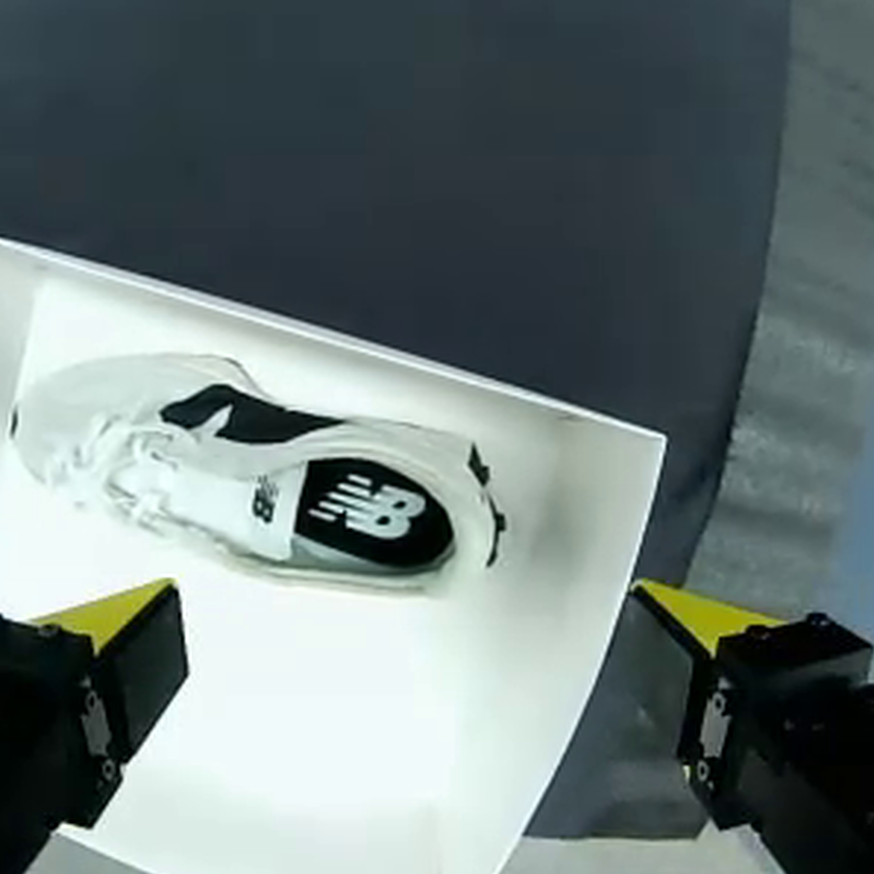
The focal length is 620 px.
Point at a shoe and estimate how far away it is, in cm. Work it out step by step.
Location: (168, 438)
Edges: (230, 554), (280, 407)
Size in pixels = sqrt((280 - 230)**2 + (554 - 407)**2) = 155 px
Physical size ~ 7.8 cm
Depth = focal length * physical size / size in pixels = 620 * 7.8 / 155 = 31.2 cm
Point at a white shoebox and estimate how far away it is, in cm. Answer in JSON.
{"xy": [344, 769], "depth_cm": 36.2}
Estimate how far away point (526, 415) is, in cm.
37.7
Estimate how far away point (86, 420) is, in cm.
30.3
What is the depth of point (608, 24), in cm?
39.2
